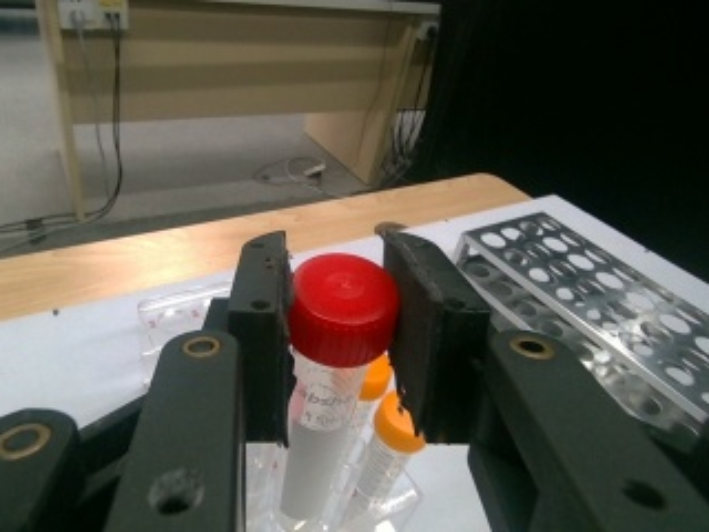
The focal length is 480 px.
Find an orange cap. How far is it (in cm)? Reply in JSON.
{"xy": [395, 428], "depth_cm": 16.9}
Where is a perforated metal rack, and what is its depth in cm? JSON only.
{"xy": [672, 362], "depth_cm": 28.3}
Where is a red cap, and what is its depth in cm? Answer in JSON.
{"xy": [346, 304], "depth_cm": 9.7}
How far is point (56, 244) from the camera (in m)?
1.472
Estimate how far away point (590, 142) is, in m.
1.125
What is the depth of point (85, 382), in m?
0.306
